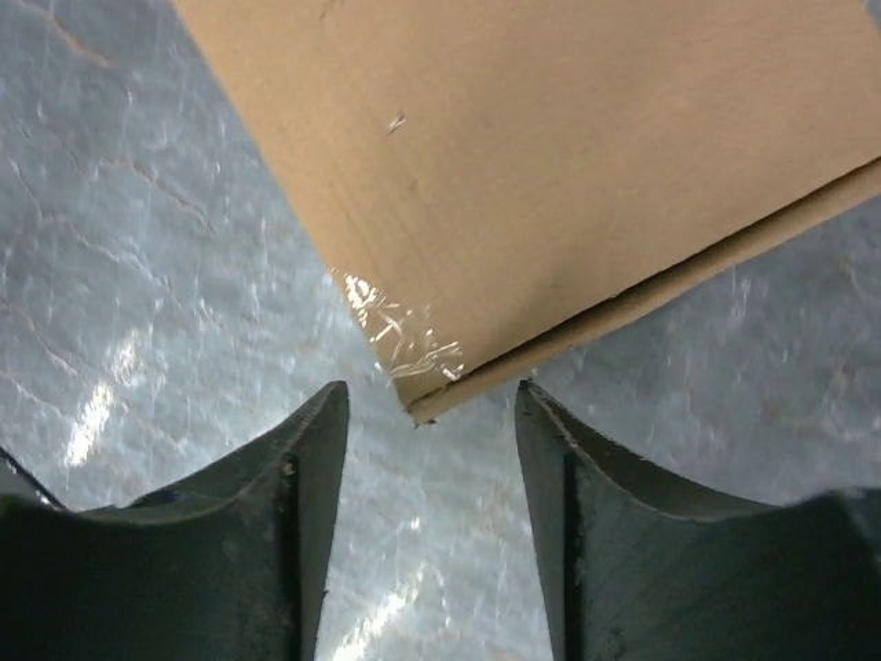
Is the cardboard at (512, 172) on the gripper's line, within 3.7 centimeters?
a: Yes b: No
Answer:
b
Quick check: fingertips to the cardboard, along the approach axis, how far?
Answer:
2.6 centimeters.
